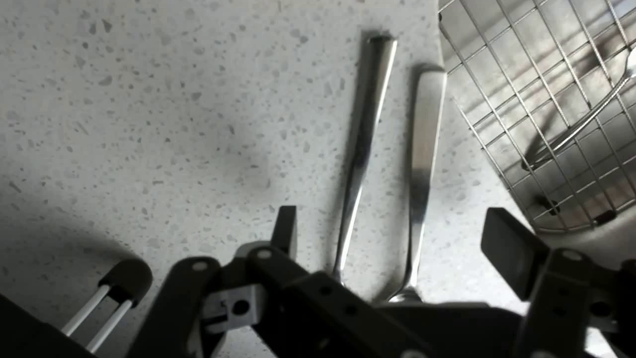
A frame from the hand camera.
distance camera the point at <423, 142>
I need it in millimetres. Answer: 162 mm
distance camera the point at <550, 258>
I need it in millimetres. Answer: 115 mm
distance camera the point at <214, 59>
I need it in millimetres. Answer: 151 mm
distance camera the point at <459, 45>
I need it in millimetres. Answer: 357 mm
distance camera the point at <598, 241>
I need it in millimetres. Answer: 416 mm
